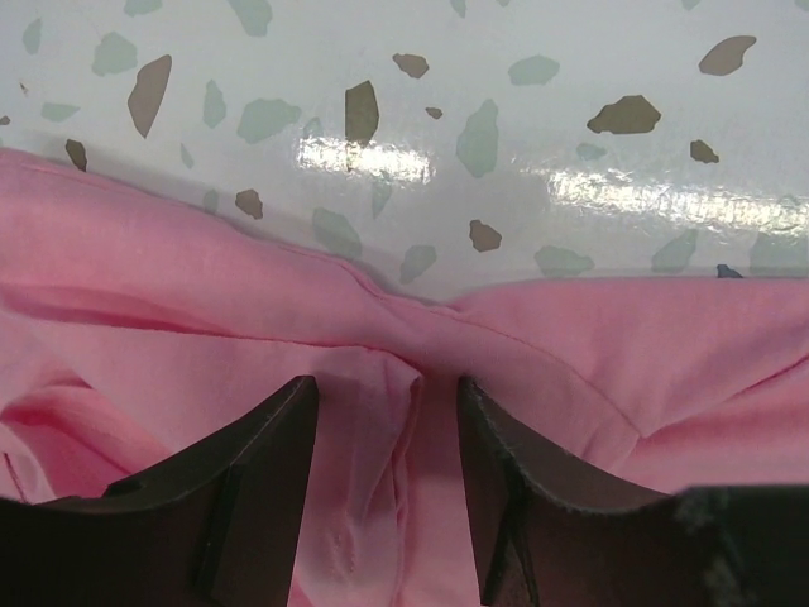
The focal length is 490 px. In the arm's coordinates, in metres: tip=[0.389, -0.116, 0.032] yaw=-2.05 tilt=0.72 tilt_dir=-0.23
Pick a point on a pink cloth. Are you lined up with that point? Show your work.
Pink cloth: at (153, 321)
Where the gripper would land if lowered vertically: (385, 388)
Error right in the image: about -0.074 m
Error up in the image: about 0.018 m
Image right, in the arm's axes = (cos(yaw), sin(yaw)) = (cos(-2.05), sin(-2.05)) = (-0.461, -0.887)
Image up, in the arm's axes = (-sin(yaw), cos(yaw)) = (0.887, -0.461)
Move = error right * image right + error up * image up = -0.074 * (-0.461, -0.887) + 0.018 * (0.887, -0.461) = (0.050, 0.057) m
Target = tip + move = (0.389, -0.116) + (0.050, 0.057) = (0.439, -0.059) m
Distance to move = sqrt(0.050^2 + 0.057^2) = 0.076 m
Lined up (within 0.02 m)? 0.076 >= 0.02, so no
